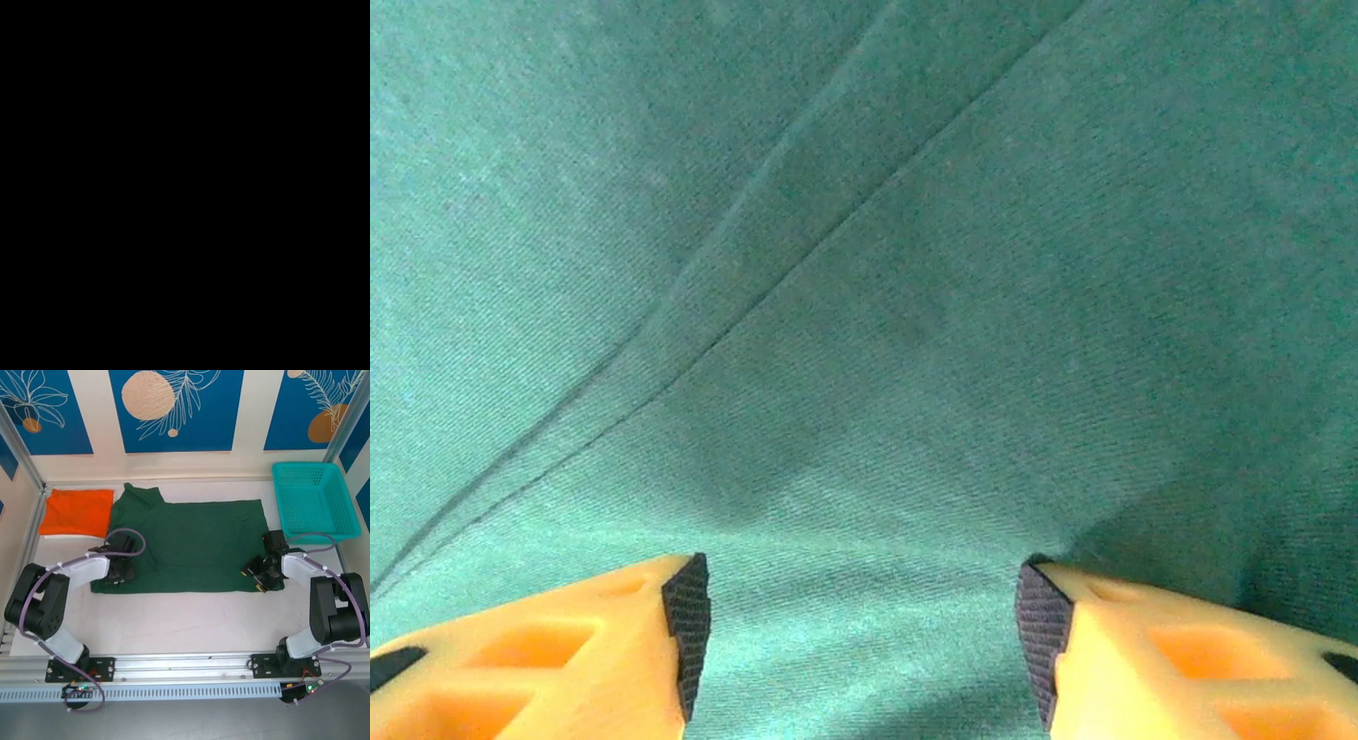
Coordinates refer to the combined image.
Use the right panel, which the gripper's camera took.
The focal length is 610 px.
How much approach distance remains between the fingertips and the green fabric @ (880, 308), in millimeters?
9 millimeters
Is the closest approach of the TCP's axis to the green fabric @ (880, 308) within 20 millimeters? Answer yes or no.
no
